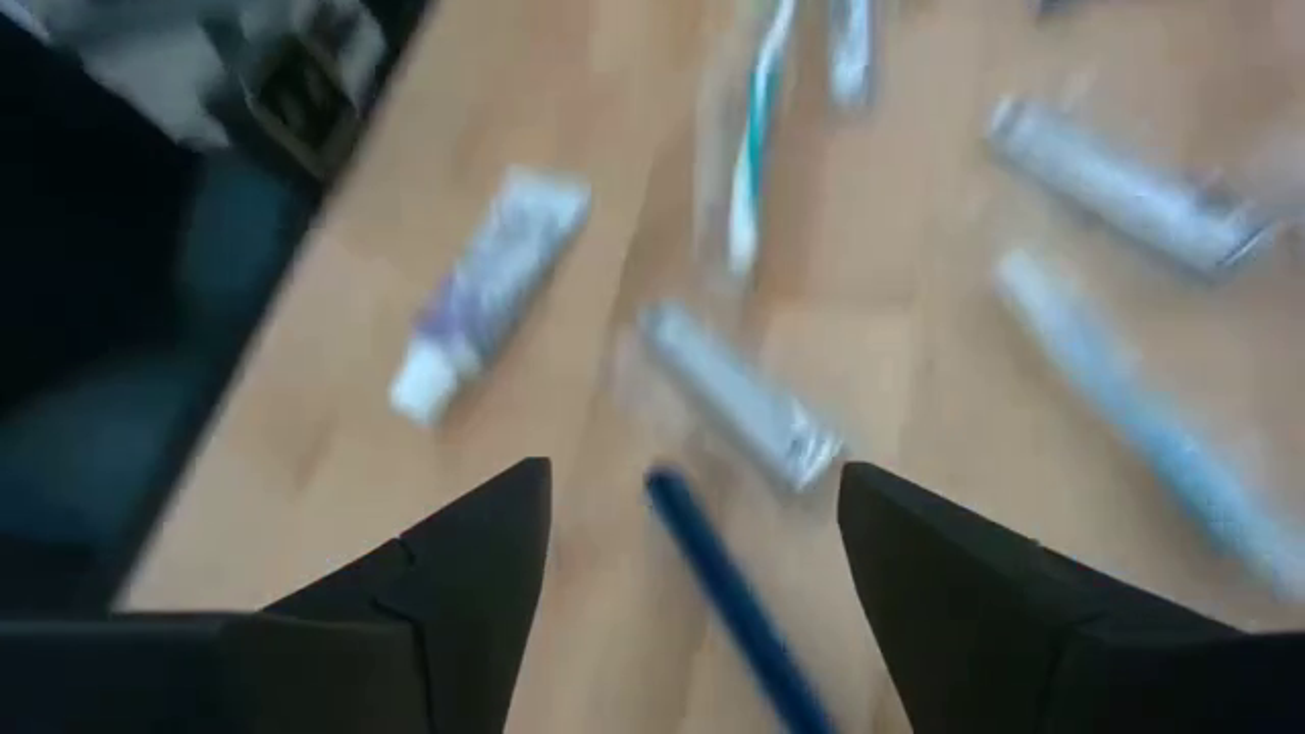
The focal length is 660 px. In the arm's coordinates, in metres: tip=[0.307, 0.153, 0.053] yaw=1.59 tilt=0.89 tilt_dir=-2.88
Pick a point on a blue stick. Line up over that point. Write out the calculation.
Blue stick: pixel (728, 588)
Spot straight below the gripper: (765, 564)
Gap right in the image: about -0.008 m
Gap up in the image: about -0.006 m
Image right, in the arm's axes = (cos(yaw), sin(yaw)) = (cos(1.59), sin(1.59)) = (-0.019, 1.000)
Image up, in the arm's axes = (-sin(yaw), cos(yaw)) = (-1.000, -0.019)
Move = gap right * image right + gap up * image up = -0.008 * (-0.019, 1.000) + (-0.006) * (-1.000, -0.019) = (0.006, -0.008) m
Target = tip + move = (0.307, 0.153) + (0.006, -0.008) = (0.313, 0.145) m
Distance to move = sqrt(0.006^2 + (-0.008)^2) = 0.010 m
Lined up before the move (within 0.02 m)? 0.010 < 0.02, so yes
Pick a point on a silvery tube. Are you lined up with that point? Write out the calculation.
Silvery tube: pixel (745, 398)
Spot straight below the gripper: (765, 564)
Gap right in the image: about 0.000 m
Gap up in the image: about 0.042 m
Image right, in the arm's axes = (cos(yaw), sin(yaw)) = (cos(1.59), sin(1.59)) = (-0.019, 1.000)
Image up, in the arm's axes = (-sin(yaw), cos(yaw)) = (-1.000, -0.019)
Move = gap right * image right + gap up * image up = 0.000 * (-0.019, 1.000) + 0.042 * (-1.000, -0.019) = (-0.042, -0.001) m
Target = tip + move = (0.307, 0.153) + (-0.042, -0.001) = (0.265, 0.152) m
Distance to move = sqrt((-0.042)^2 + (-0.001)^2) = 0.042 m
Lined up (within 0.02 m)? 0.042 >= 0.02, so no
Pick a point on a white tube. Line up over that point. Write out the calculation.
White tube: pixel (490, 286)
Spot straight below the gripper: (765, 564)
Gap right in the image: about -0.078 m
Gap up in the image: about 0.090 m
Image right, in the arm's axes = (cos(yaw), sin(yaw)) = (cos(1.59), sin(1.59)) = (-0.019, 1.000)
Image up, in the arm's axes = (-sin(yaw), cos(yaw)) = (-1.000, -0.019)
Move = gap right * image right + gap up * image up = -0.078 * (-0.019, 1.000) + 0.090 * (-1.000, -0.019) = (-0.089, -0.080) m
Target = tip + move = (0.307, 0.153) + (-0.089, -0.080) = (0.218, 0.073) m
Distance to move = sqrt((-0.089)^2 + (-0.080)^2) = 0.120 m
Lined up before the move (within 0.02 m)? 0.120 >= 0.02, so no
